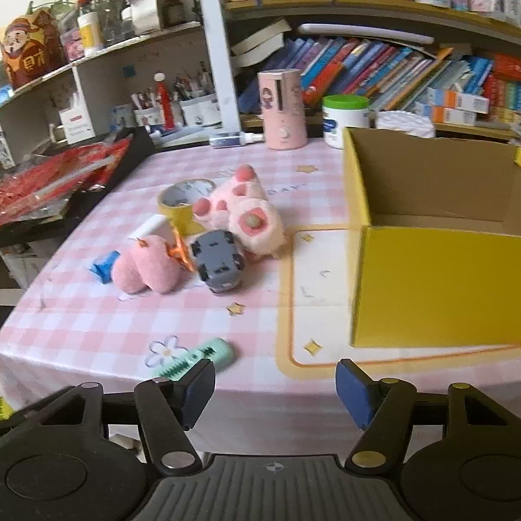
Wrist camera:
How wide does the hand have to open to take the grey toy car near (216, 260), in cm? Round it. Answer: Close to 5cm.
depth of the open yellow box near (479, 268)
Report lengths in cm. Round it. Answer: Maybe 19cm.
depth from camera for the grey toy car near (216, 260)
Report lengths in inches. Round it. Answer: 12in or so.
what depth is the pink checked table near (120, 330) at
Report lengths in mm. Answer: About 306mm.
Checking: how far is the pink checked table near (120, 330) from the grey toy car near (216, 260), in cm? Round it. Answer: Estimated: 12cm.
